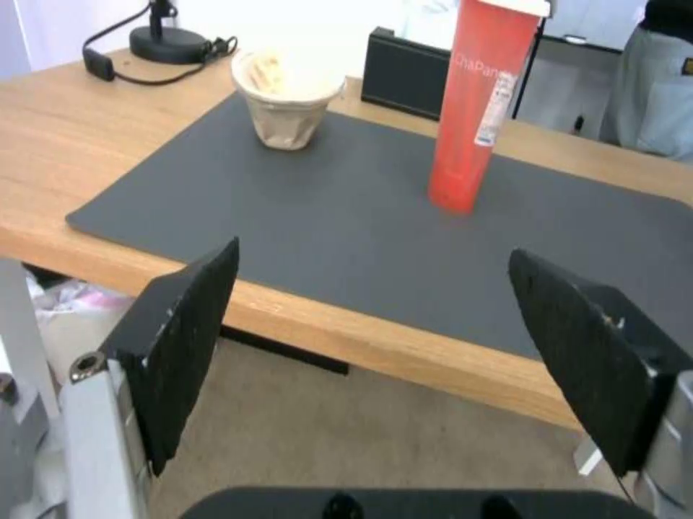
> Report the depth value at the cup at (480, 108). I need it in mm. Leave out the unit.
359
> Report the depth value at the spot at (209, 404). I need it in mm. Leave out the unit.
1134
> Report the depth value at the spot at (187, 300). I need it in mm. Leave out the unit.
96
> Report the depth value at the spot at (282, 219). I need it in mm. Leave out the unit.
347
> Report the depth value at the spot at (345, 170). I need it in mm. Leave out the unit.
450
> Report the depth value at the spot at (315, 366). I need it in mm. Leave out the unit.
1295
